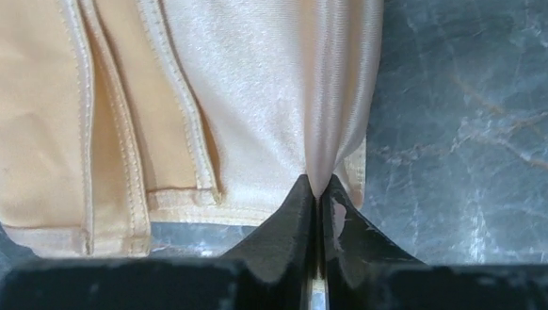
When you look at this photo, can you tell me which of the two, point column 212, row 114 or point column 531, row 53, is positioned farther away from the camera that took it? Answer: point column 212, row 114
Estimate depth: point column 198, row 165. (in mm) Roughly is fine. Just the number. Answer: 167
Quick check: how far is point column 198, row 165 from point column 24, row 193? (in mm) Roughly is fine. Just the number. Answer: 77
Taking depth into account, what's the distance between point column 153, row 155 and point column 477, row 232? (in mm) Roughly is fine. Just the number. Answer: 134
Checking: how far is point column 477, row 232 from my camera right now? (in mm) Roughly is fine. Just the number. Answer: 156
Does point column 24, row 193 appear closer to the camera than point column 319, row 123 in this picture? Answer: no
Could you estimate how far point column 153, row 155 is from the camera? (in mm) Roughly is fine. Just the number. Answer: 169
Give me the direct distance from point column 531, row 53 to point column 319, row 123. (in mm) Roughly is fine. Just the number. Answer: 71
